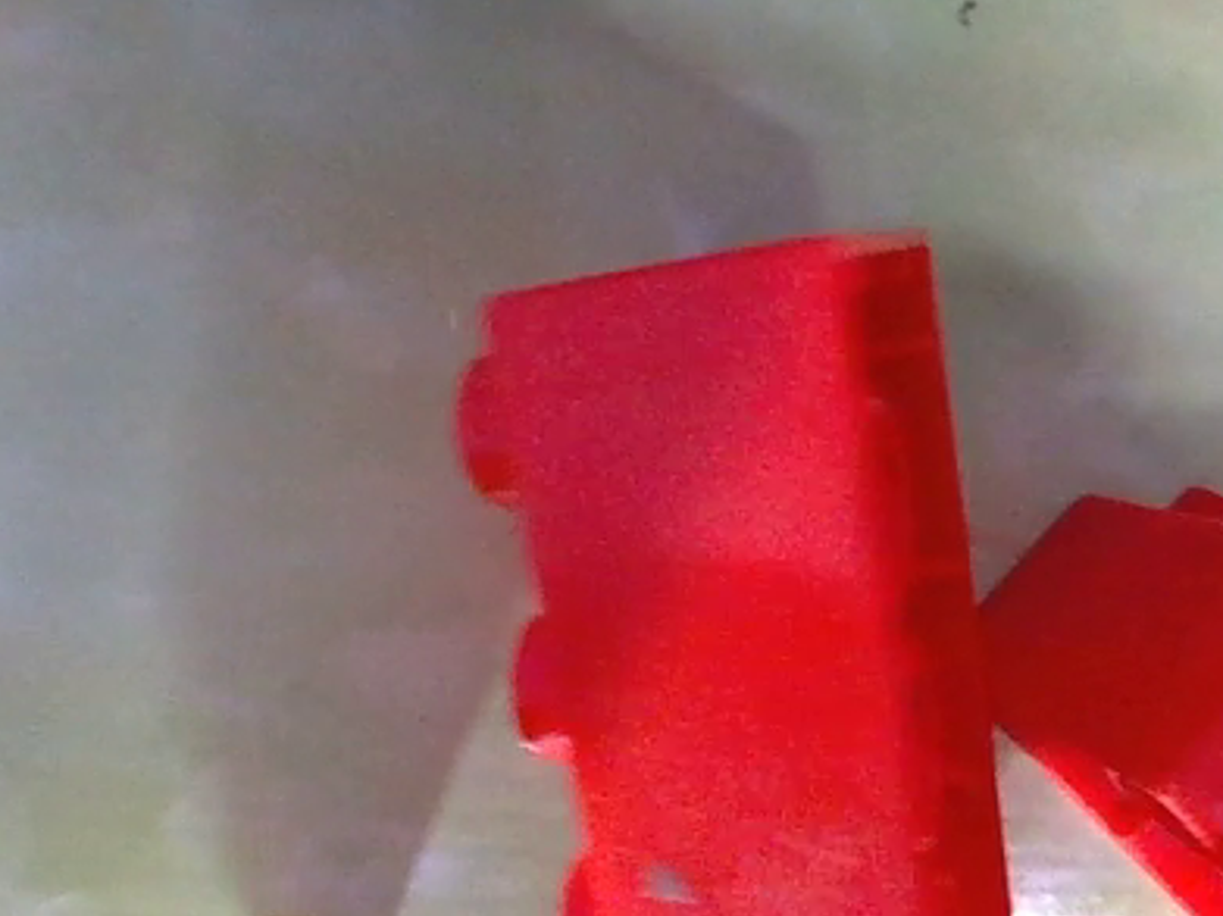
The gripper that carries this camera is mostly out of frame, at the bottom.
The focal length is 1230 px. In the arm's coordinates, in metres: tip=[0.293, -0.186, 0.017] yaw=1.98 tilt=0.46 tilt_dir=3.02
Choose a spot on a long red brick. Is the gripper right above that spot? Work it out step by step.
Long red brick: pixel (749, 773)
Where the gripper would land: (683, 905)
Gap right in the picture ≈ -0.001 m
Gap up in the picture ≈ 0.018 m
Picture right, in the arm's axes = (cos(yaw), sin(yaw)) = (cos(1.98), sin(1.98)) = (-0.398, 0.917)
Picture up, in the arm's axes = (-sin(yaw), cos(yaw)) = (-0.917, -0.398)
Move = gap right * picture right + gap up * picture up = -0.001 * (-0.398, 0.917) + 0.018 * (-0.917, -0.398) = (-0.016, -0.008) m
New position = tip + move = (0.293, -0.186) + (-0.016, -0.008) = (0.277, -0.194) m
Distance to move = sqrt((-0.016)^2 + (-0.008)^2) = 0.018 m
Lined up (within 0.02 m)? 0.018 < 0.02, so yes
